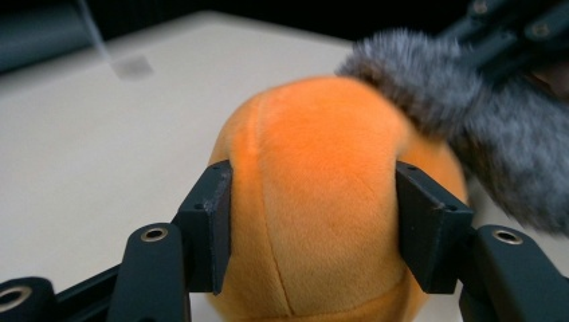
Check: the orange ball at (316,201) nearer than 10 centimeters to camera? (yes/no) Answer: yes
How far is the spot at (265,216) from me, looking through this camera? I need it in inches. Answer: Somewhere near 3.3 inches.
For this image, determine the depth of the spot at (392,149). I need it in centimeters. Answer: Looks like 9.4 centimeters.
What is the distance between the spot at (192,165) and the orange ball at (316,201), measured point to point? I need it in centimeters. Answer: Approximately 20.0 centimeters.
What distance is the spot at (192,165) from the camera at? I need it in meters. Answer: I'd say 0.262 meters.
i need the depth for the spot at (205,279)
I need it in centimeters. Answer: Estimated at 7.3 centimeters.
